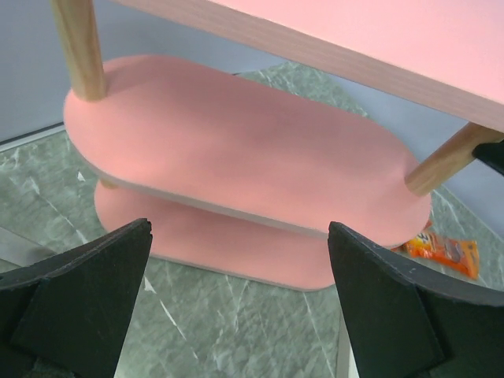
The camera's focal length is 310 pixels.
A person stands in front of the camera, facing it. Which of their hands, right or left, is farther from the wooden post at (x=452, y=157)?
A. right B. left
A
Is 'go right' good advice for getting the gripper to the wooden post at (x=452, y=157), judging by the camera view?
A. no B. yes
B
